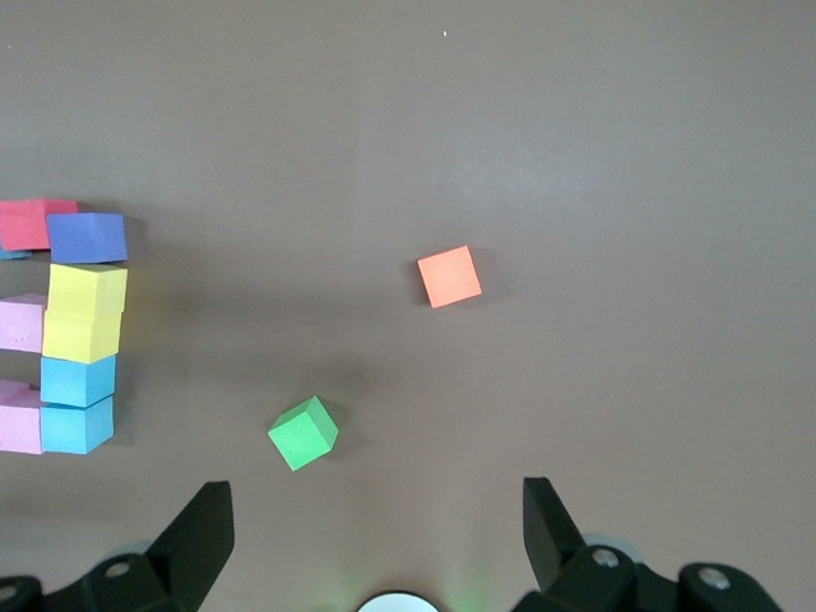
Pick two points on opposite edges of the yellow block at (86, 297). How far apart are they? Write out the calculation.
True size ≈ 6.6 cm
Edges: (86, 318), (87, 265)
Size in the image = √((87 − 86)² + (318 − 265)²) = 53 px
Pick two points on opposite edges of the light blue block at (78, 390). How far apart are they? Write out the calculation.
True size ≈ 5.9 cm
Edges: (78, 362), (78, 406)
Size in the image = 406 − 362 = 44 px
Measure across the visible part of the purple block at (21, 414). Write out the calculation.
True size ≈ 7.7 cm
Edges: (21, 393), (21, 451)
Size in the image = 451 − 393 = 58 px
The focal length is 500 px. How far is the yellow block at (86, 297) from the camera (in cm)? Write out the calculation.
Depth = focal length × true size / size in the image = 500 × 6.6 / 53 = 62.3 cm
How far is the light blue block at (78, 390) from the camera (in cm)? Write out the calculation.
Depth = focal length × true size / size in the image = 500 × 5.9 / 44 = 67.0 cm
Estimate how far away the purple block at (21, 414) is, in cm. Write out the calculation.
Depth = focal length × true size / size in the image = 500 × 7.7 / 58 = 66.4 cm
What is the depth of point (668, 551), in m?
0.704
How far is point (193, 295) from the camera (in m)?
0.666
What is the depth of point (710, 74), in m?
0.597
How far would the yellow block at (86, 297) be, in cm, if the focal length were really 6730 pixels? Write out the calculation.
Depth = focal length × true size / size in the image = 6730 × 6.6 / 53 = 838.1 cm
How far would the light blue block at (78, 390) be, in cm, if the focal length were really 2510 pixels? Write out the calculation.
Depth = focal length × true size / size in the image = 2510 × 5.9 / 44 = 336.6 cm
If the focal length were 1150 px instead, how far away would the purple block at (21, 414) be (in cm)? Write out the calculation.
Depth = focal length × true size / size in the image = 1150 × 7.7 / 58 = 152.7 cm
